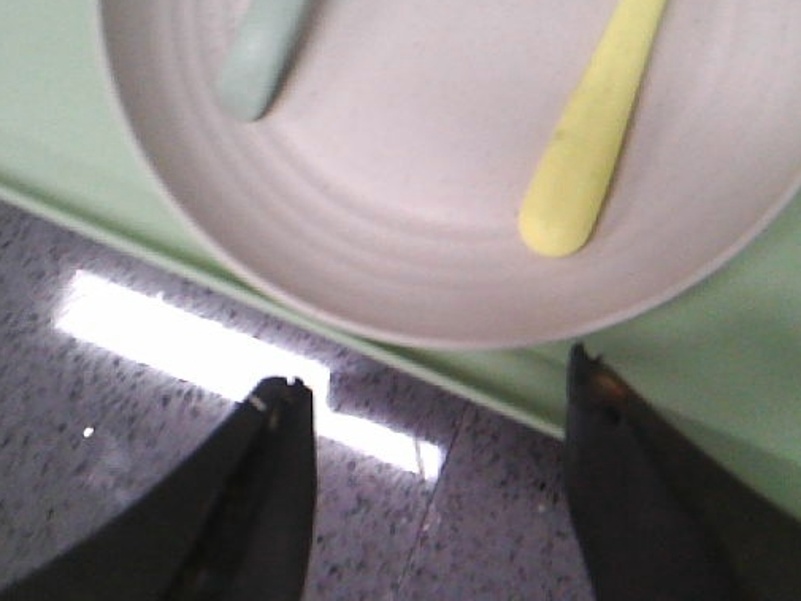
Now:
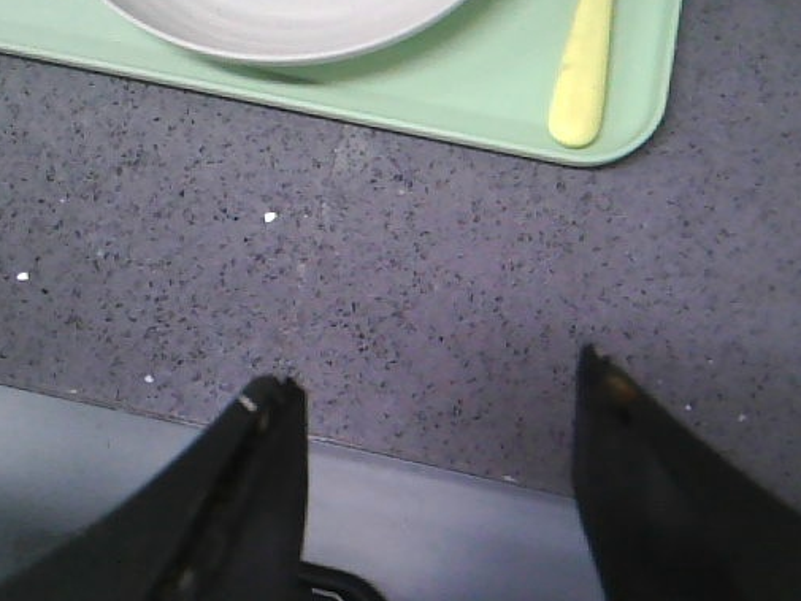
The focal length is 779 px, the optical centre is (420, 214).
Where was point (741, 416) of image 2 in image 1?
out of view
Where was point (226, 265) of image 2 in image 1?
hidden
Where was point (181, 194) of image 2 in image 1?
hidden
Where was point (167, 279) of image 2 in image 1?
hidden
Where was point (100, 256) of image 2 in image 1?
hidden
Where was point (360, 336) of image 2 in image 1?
out of view
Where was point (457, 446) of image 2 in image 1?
out of view
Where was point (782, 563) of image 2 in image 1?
on the gripper
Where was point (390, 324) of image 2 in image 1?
out of view
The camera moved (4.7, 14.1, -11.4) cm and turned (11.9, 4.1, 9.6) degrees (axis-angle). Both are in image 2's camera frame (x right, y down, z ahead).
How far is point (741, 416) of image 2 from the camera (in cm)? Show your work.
Same point in image 1: out of view, so can't triangulate
Depth ≈ 29.7 cm
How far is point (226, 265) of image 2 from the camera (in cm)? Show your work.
Same point in image 1: hidden, so can't triangulate
Depth ≈ 32.2 cm
